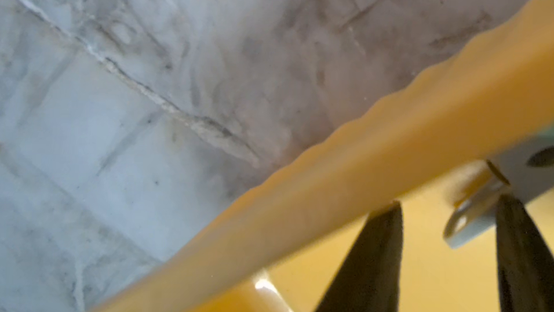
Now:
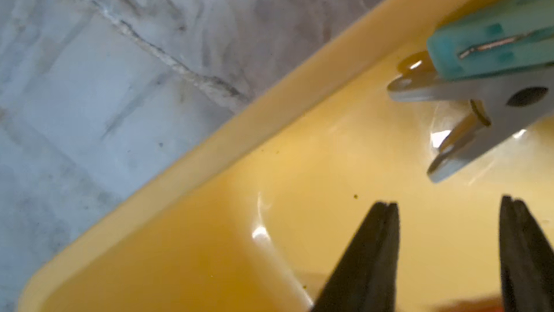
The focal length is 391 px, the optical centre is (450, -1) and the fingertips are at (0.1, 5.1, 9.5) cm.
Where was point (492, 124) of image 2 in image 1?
[511, 184]
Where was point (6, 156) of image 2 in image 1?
[6, 188]
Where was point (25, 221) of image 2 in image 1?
[31, 250]
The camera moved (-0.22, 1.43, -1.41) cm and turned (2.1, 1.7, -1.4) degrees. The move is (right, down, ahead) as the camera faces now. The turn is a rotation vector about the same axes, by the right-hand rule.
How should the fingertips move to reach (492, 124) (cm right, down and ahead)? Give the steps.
Same point in image 1: (511, 184)
Lens distortion: small
With the camera's turn undone = (511, 184) rotated by (-2.1, -1.7, 1.4) degrees = (495, 202)
Parallax in y = 202 - 124 = 78 px
Pixels from centre = 202 - (-1) = 203 px
Depth = (focal length * move down - pixels from centre * move ahead) / parallax = (391 * 1.43 - 203 * (-1.41)) / 78 = (559.13 - (-286.23)) / 78 = 845.36 / 78 = 10.8 cm
Right of the camera ~ 1.2 cm
Down from the camera ~ 3.2 cm
Offset = (right, down, depth) - fingertips = (1.2, 3.2, 10.8) - (0.1, 5.1, 9.5) = (1.1, -1.9, 1.3) cm
Would the fingertips close on that exact spot? no
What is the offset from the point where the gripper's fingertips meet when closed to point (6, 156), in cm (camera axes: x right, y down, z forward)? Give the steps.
Same point in image 1: (6, 188)
Lens distortion: small
With the camera's turn undone = (6, 188) rotated by (-2.1, -1.7, 1.4) degrees = (-35, 201)
Parallax in y = 201 - 156 = 45 px
Pixels from centre = 201 - (-1) = 202 px
Depth = (focal length * move down - pixels from centre * move ahead) / parallax = (391 * 1.43 - 202 * (-1.41)) / 45 = (559.13 - (-284.82)) / 45 = 843.95 / 45 = 18.8 cm
Right of the camera ~ -21.5 cm
Down from the camera ~ 7.0 cm
Offset = (right, down, depth) - fingertips = (-21.5, 7.0, 18.8) - (0.1, 5.1, 9.5) = (-21.6, 1.9, 9.3) cm
Would the fingertips close on that exact spot? no
